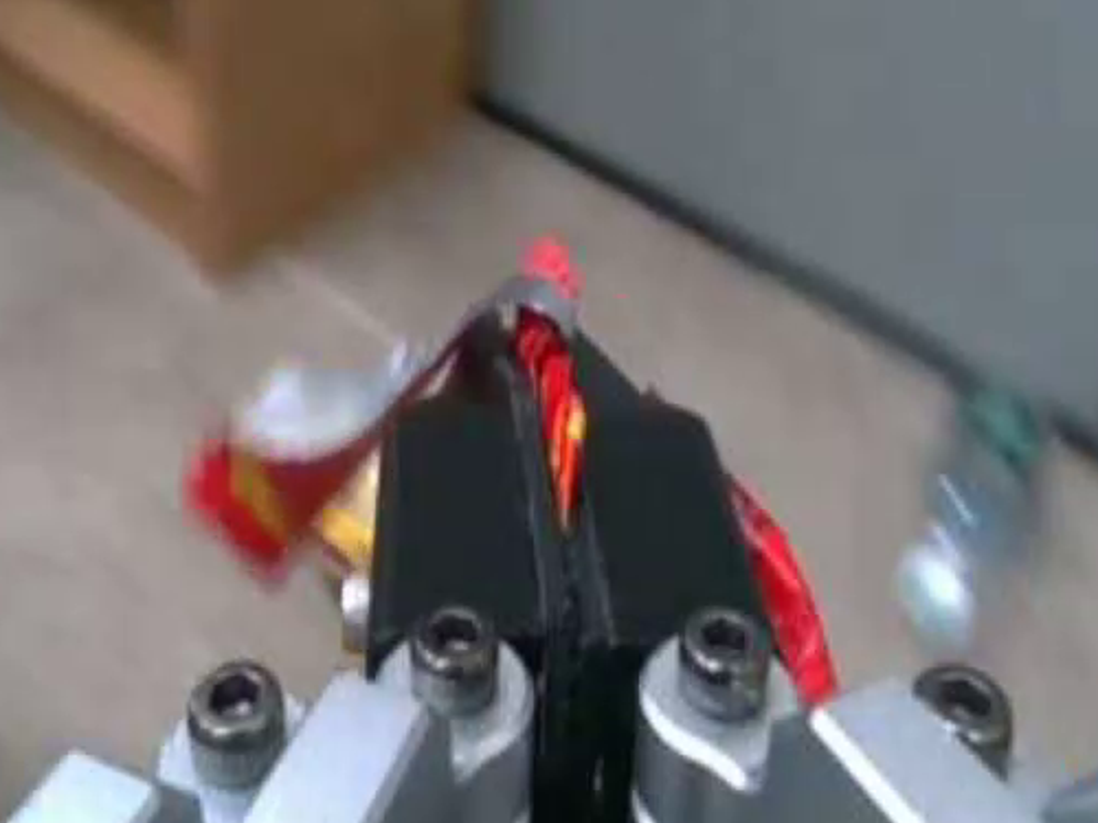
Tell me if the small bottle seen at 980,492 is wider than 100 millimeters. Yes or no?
No

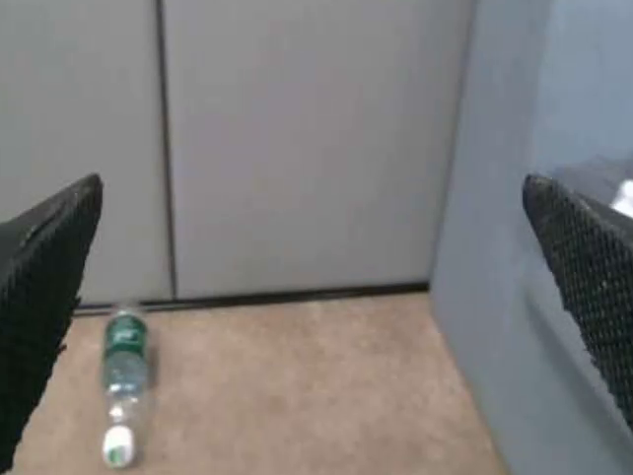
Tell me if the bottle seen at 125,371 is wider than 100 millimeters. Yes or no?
No

